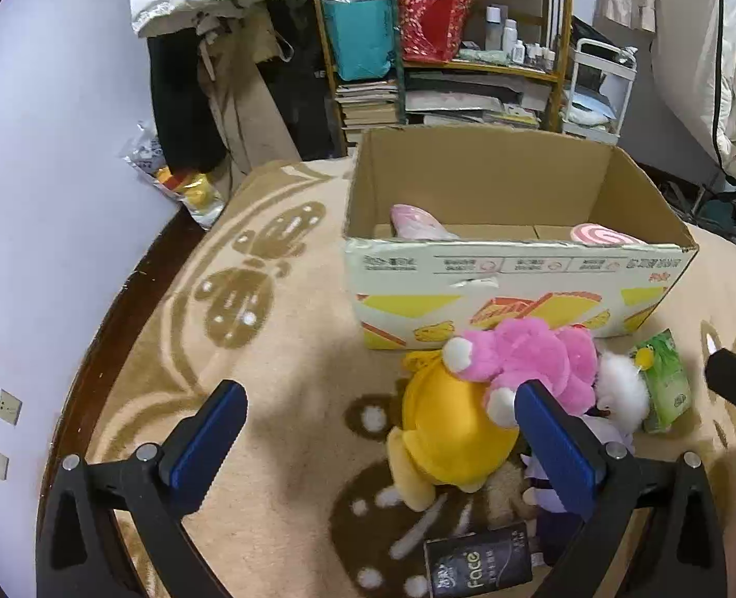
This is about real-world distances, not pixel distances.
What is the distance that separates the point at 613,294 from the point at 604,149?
157mm

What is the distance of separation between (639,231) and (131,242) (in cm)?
124.8

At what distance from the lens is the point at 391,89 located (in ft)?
2.51

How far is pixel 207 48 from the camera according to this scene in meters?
0.56

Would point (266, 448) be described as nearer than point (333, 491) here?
No

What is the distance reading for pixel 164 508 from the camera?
0.153 ft

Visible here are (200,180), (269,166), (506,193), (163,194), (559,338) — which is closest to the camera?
(559,338)

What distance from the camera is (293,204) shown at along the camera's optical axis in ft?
1.25

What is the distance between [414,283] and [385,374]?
8.8cm

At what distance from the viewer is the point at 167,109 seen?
2.050 ft

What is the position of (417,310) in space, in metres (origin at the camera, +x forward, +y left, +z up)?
(0.192, -0.030, -0.007)

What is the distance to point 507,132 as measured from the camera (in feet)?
0.74

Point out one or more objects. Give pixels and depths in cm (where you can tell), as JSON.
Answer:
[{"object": "cardboard box", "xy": [515, 274], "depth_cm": 15.9}, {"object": "white wall", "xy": [49, 186]}, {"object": "cluttered shelf", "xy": [437, 57], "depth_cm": 67.9}, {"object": "pale pink plush", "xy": [412, 219], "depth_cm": 26.1}, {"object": "yellow plush", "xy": [452, 428], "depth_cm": 16.1}, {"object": "beige patterned rug", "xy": [262, 315], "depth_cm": 27.6}]

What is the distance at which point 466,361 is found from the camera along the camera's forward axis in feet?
0.53

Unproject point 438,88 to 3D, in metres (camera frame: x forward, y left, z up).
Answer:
(0.810, -0.211, 0.646)

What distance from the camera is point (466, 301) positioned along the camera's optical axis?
0.18 meters

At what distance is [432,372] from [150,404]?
263 mm

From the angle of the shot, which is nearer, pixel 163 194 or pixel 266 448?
pixel 266 448
